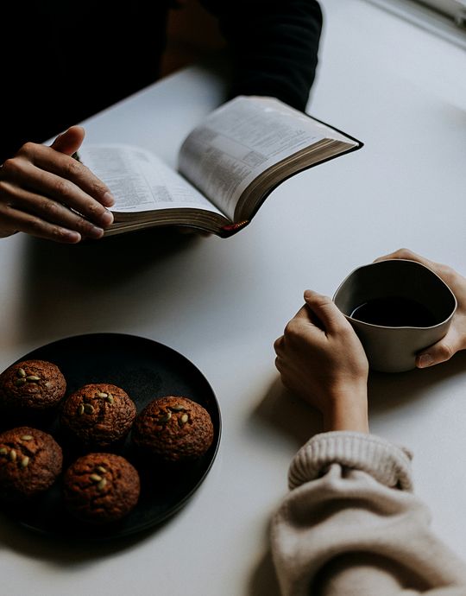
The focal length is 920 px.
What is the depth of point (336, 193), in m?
0.97
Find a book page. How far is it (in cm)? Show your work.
Location: (244, 145)
Edges: (184, 174), (306, 116)
Apparent span = sqrt((306 - 184)^2 + (174 - 116)^2) = 135 px
Actual span ≈ 13.7 cm
Distance from the camera = focal length * actual span / apparent span = 920 * 13.7 / 135 = 93.4 cm
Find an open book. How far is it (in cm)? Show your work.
Location: (216, 168)
Edges: (115, 197), (361, 142)
Apparent span = sqrt((361 - 115)^2 + (197 - 142)^2) = 252 px
Actual span ≈ 24.4 cm
Distance from the camera = focal length * actual span / apparent span = 920 * 24.4 / 252 = 89.1 cm
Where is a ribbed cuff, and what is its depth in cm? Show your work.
Location: (352, 458)
Edges: (295, 455), (410, 461)
Apparent span = sqrt((410 - 295)^2 + (461 - 455)^2) = 115 px
Actual span ≈ 8.6 cm
Distance from the camera = focal length * actual span / apparent span = 920 * 8.6 / 115 = 68.8 cm
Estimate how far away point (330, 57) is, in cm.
117.6
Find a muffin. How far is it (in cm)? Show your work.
Location: (173, 429)
Edges: (133, 429), (213, 430)
Apparent span = sqrt((213 - 133)^2 + (430 - 429)^2) = 80 px
Actual span ≈ 6.3 cm
Distance from the camera = focal length * actual span / apparent span = 920 * 6.3 / 80 = 72.5 cm
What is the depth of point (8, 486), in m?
0.69
